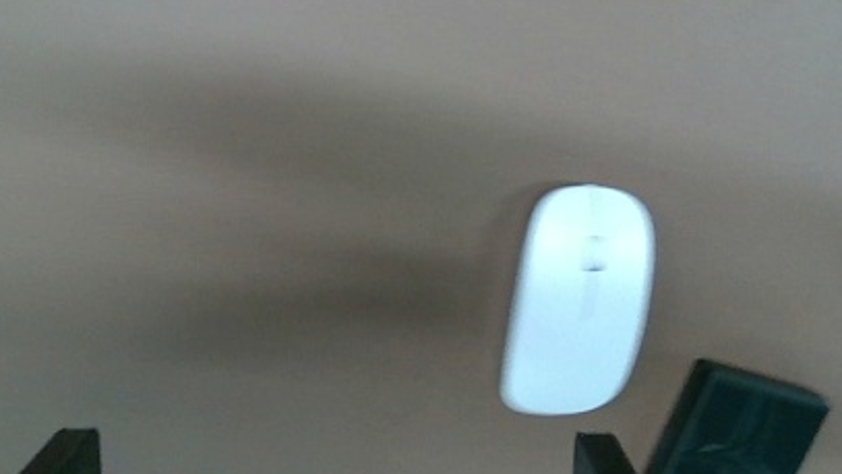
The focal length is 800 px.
Prompt: To slide the mouse away from the phone, which way should I push it, left or right, from the camera's view?
Response: Left.

Prompt: Packing a shelf left to right in the order shown in the photo, does the mouse go in after or before the phone?
Response: Before.

Prompt: If y counts upward from the bottom of the image, does max(y of the phone, y of the mouse) equal the y of the phone?
Response: No.

